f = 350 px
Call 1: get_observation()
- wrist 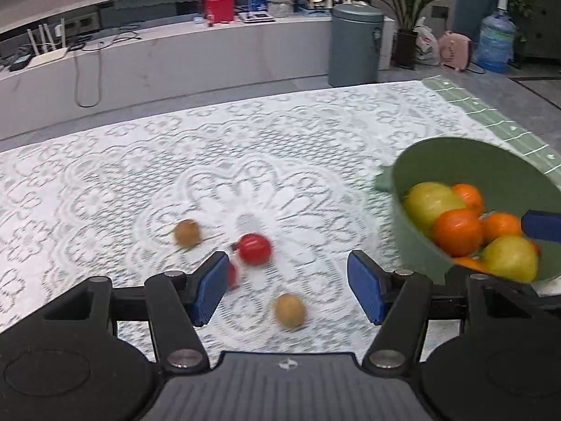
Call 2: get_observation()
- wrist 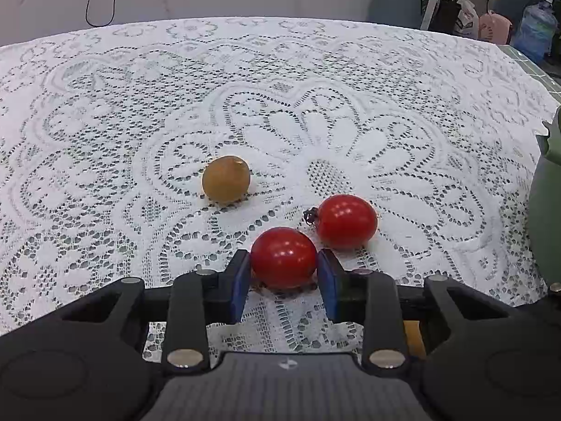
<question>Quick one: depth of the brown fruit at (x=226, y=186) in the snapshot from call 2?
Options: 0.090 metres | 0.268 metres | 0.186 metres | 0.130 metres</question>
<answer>0.186 metres</answer>
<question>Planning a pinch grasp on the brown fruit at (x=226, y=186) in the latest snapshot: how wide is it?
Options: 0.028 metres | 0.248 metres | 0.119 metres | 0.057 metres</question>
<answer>0.028 metres</answer>
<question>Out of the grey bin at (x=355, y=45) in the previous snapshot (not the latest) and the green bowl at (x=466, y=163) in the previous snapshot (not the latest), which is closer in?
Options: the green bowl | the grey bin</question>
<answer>the green bowl</answer>
